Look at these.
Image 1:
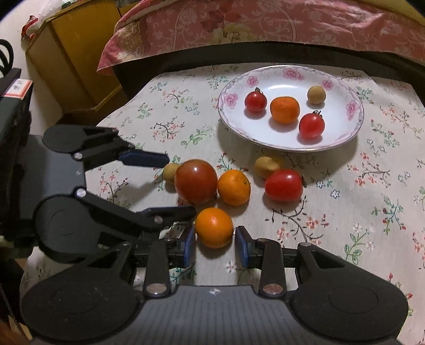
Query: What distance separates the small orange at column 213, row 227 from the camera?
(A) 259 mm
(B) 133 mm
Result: B
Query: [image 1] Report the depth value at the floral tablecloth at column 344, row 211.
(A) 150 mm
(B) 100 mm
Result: A
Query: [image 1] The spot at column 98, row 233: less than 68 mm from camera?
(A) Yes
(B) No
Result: B
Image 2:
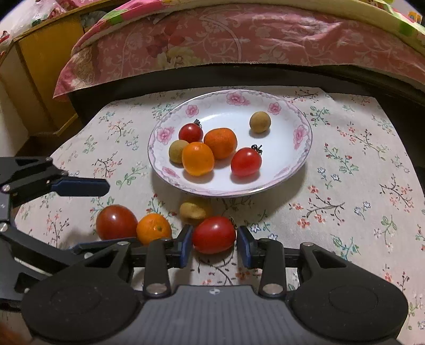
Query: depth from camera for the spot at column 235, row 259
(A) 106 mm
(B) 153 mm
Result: B
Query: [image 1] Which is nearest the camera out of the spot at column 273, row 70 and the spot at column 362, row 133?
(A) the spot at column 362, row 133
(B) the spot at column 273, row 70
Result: A
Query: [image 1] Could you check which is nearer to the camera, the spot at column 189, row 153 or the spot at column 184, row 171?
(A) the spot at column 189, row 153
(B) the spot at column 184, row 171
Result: B
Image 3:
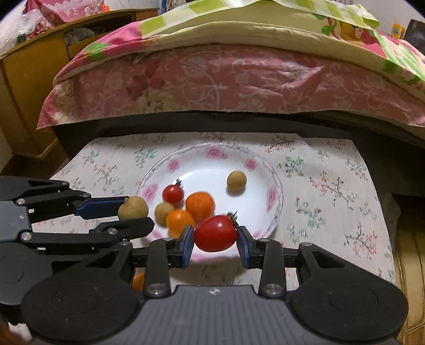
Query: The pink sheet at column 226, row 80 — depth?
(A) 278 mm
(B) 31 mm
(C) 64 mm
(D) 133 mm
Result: A
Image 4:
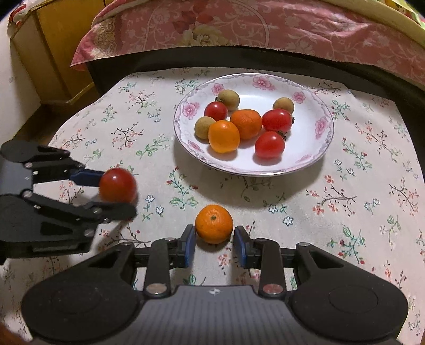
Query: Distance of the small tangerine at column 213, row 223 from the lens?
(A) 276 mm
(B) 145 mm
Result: B
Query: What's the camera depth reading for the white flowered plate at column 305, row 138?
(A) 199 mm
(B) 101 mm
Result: A
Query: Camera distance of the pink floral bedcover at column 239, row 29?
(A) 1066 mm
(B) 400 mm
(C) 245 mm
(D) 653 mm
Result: C
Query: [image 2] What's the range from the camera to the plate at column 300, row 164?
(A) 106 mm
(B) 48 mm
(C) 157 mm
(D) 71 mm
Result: C
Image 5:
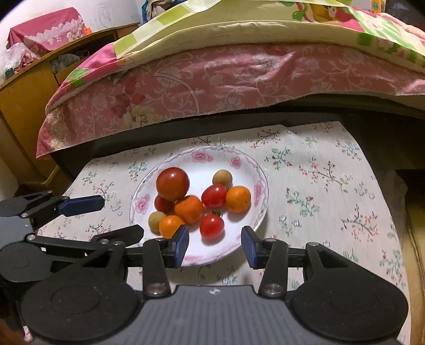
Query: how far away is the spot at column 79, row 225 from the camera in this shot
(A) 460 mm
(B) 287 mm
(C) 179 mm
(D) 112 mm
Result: B
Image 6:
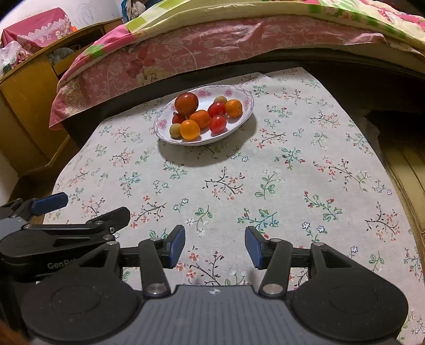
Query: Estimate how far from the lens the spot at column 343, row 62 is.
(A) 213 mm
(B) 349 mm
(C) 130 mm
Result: B
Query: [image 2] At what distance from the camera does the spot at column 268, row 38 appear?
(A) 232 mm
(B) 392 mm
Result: A
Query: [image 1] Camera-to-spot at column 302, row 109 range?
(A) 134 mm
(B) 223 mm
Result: B
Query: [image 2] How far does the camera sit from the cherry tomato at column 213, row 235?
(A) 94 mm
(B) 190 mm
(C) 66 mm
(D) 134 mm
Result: D
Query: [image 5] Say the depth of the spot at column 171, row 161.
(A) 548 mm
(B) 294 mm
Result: B
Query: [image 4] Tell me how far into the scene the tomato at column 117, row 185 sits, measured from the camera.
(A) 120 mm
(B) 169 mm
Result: B
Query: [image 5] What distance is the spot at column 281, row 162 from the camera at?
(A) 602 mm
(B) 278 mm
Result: B
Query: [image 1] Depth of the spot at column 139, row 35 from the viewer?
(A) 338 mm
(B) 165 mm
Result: A
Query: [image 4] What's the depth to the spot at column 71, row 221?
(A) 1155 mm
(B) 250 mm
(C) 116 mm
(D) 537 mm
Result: C
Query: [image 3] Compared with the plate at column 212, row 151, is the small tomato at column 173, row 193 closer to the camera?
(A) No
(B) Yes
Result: B
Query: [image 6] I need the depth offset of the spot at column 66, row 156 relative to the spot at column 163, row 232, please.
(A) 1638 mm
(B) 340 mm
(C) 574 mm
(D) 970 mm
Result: C
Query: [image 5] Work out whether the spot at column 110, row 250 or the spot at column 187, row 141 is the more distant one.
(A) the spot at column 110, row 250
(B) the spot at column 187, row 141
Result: B
